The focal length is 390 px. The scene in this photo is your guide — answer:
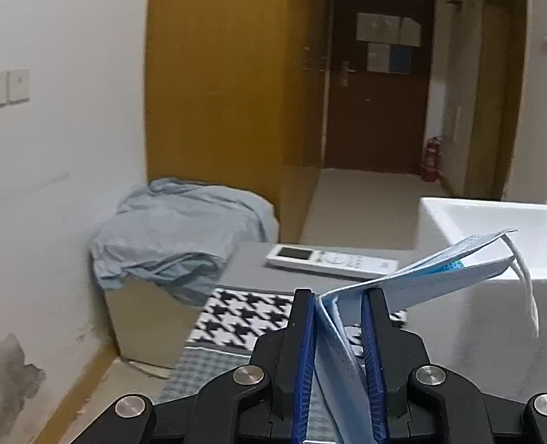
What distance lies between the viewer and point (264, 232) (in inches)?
57.36

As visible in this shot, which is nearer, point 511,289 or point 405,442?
point 405,442

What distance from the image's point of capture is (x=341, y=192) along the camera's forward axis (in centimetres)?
329.7

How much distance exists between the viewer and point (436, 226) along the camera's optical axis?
0.316m

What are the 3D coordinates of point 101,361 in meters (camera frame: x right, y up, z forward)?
(-0.654, -0.515, 1.286)

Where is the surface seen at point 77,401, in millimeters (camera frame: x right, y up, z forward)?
(-690, -609, 1109)

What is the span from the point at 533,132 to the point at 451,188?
155.8cm

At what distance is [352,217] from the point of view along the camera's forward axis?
2.780m

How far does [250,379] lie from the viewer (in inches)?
2.93

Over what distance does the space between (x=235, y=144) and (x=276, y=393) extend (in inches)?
58.11

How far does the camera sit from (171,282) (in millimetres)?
1146

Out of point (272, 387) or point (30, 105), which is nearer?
point (272, 387)

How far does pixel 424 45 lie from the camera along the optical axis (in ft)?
11.043

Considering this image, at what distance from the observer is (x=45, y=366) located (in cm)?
98.0

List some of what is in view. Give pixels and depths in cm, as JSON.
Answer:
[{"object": "blue face mask", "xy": [351, 413], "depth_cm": 9.8}]

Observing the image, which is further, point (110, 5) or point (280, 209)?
point (280, 209)

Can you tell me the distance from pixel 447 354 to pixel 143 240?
3.621 feet

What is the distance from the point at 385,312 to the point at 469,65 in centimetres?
329.4
